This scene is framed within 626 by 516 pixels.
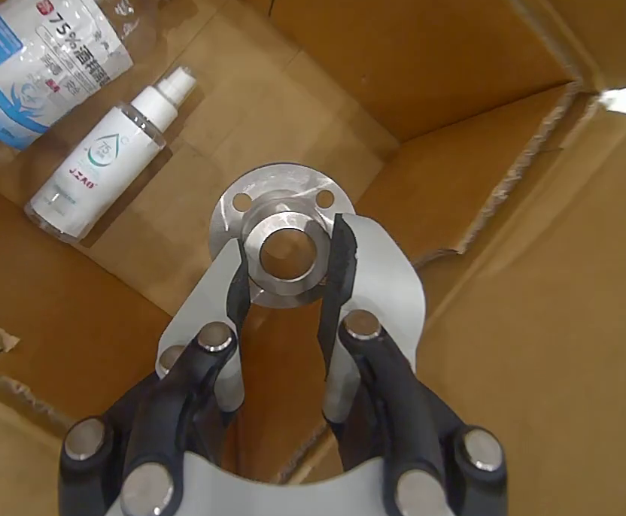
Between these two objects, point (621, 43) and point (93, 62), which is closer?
point (621, 43)

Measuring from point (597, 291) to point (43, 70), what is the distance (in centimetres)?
27.9

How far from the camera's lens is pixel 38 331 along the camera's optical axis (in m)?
0.144

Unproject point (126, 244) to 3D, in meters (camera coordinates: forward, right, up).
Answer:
(0.257, -0.140, 0.008)

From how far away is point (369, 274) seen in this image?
9.7cm

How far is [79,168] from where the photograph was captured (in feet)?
0.707

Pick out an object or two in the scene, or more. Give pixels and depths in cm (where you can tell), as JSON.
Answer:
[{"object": "large clear bottle", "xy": [36, 68]}, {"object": "round metal flange", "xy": [283, 207], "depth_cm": 11.9}, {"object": "small white spray bottle", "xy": [104, 156], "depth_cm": 21.8}]

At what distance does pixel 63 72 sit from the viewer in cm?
19.2

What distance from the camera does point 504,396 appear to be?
12.0cm

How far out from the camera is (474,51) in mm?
173

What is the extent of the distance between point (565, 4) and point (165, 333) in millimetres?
180

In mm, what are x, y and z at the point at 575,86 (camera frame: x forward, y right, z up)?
(154, 114, 74)

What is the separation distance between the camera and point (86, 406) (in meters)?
0.130

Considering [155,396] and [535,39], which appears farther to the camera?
[535,39]

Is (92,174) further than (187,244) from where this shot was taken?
No

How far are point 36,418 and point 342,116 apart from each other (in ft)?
0.876

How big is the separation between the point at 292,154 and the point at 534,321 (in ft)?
0.686

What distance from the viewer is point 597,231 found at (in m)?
0.128
